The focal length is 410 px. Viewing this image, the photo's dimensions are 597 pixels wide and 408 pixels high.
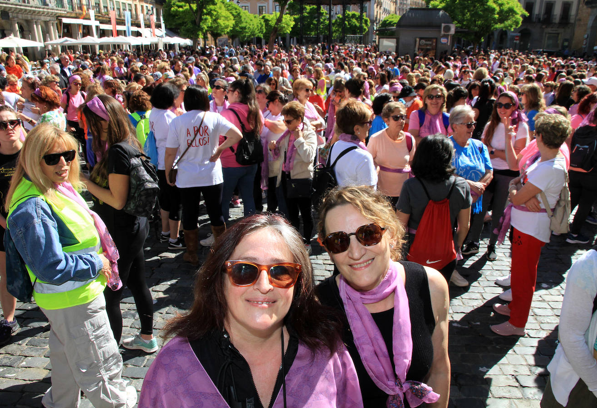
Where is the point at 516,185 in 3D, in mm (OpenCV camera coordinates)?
(2049, -173, 3864)

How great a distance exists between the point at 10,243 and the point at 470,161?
3960 millimetres

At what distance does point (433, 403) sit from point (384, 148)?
2972 millimetres

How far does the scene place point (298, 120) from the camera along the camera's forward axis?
15.2 feet

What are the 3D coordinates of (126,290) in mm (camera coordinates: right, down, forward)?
(-1929, 970, 4581)

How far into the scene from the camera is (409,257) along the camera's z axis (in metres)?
3.35

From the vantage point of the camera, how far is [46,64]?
1572 centimetres

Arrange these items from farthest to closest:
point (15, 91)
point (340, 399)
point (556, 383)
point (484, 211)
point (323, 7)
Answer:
point (323, 7)
point (15, 91)
point (484, 211)
point (556, 383)
point (340, 399)

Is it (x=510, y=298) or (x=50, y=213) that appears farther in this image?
(x=510, y=298)

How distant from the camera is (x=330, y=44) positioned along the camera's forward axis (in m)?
26.3

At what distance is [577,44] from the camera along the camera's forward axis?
57.7 metres

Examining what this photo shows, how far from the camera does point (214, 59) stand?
64.1 ft

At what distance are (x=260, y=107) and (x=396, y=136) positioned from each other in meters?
2.92

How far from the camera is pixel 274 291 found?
152 centimetres

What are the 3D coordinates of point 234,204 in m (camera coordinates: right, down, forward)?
(-1.10, 0.01, 7.04)

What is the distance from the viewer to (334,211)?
1.99 metres

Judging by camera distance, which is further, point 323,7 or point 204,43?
point 323,7

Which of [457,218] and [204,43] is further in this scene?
[204,43]

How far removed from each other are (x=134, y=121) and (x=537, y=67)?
13478mm

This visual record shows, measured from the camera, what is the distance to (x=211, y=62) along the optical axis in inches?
700

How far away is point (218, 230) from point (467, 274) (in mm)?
3014

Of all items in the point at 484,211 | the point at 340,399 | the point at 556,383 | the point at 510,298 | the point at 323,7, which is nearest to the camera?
the point at 340,399

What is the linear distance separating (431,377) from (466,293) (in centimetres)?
283
